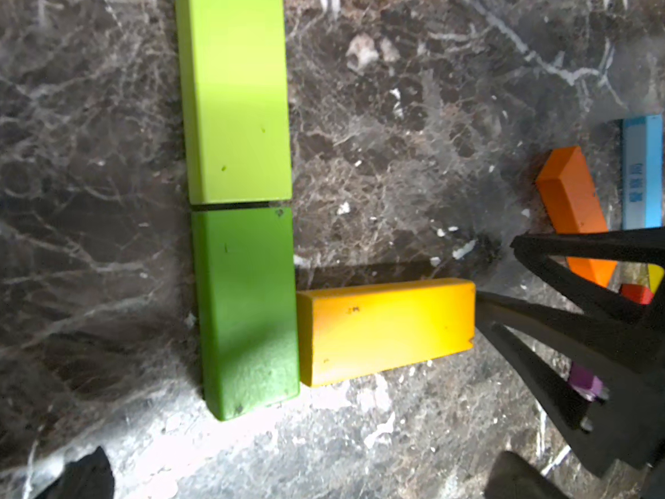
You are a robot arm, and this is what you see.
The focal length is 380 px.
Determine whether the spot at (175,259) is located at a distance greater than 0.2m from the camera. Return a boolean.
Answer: false
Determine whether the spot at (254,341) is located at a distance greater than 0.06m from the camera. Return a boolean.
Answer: true
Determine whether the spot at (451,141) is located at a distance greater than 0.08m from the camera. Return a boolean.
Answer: true
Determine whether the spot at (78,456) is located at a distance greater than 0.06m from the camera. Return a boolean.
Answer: true
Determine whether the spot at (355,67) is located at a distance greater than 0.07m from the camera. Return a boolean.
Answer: true
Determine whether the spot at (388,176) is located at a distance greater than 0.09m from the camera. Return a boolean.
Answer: true
